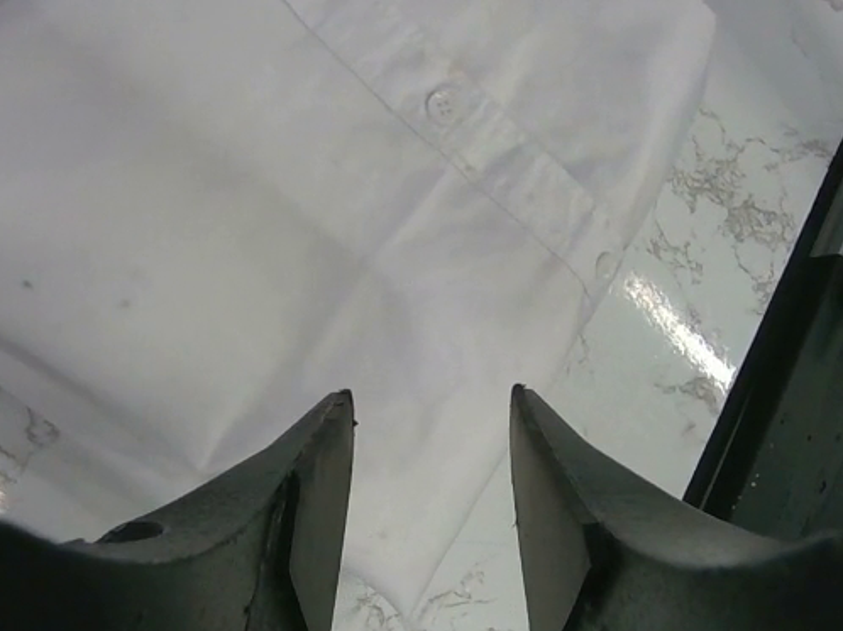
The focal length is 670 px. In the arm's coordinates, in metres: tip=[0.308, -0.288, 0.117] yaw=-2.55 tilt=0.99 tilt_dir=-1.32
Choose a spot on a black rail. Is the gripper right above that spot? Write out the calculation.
Black rail: at (833, 339)
Where the gripper would land: (299, 380)
Offset right in the image ≈ 0.336 m
Offset up in the image ≈ 0.015 m
Image right, in the arm's axes = (cos(yaw), sin(yaw)) = (cos(-2.55), sin(-2.55)) = (-0.830, -0.558)
Image up, in the arm's axes = (-sin(yaw), cos(yaw)) = (0.558, -0.830)
Move = offset right * image right + offset up * image up = 0.336 * (-0.830, -0.558) + 0.015 * (0.558, -0.830) = (-0.271, -0.200) m
New position = tip + move = (0.308, -0.288) + (-0.271, -0.200) = (0.037, -0.488) m
Distance to move = sqrt((-0.271)^2 + (-0.200)^2) = 0.337 m
Lined up (within 0.02 m)? 0.337 >= 0.02, so no
